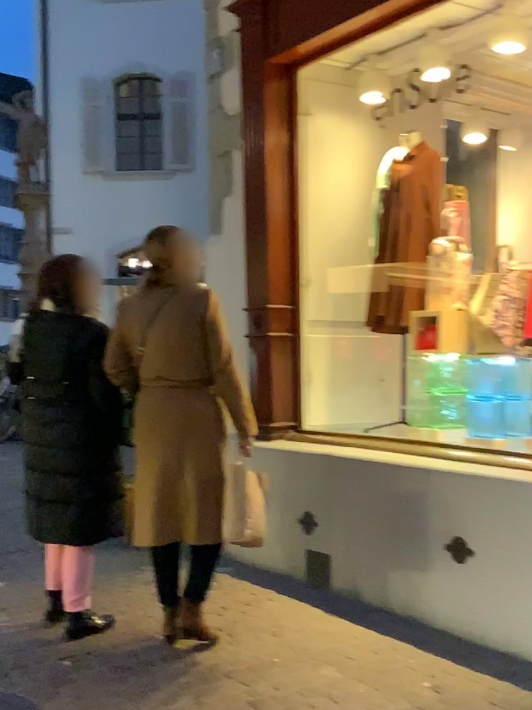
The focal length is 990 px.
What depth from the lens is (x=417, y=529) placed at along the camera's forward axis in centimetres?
415

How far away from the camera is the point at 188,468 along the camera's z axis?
392 cm

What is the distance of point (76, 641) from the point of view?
13.4ft

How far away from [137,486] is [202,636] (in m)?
0.65

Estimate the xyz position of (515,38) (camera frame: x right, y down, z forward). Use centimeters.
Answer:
(109, -138, 441)

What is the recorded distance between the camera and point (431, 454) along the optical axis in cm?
420

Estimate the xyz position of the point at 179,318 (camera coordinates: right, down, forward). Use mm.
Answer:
(-338, -139, 3915)

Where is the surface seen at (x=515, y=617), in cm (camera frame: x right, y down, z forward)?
(94, 99, 367)

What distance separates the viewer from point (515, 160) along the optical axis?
14.9 feet

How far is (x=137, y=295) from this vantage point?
13.1 ft

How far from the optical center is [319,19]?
4.99 meters

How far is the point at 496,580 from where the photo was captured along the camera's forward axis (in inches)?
148

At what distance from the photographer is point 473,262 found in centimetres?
487
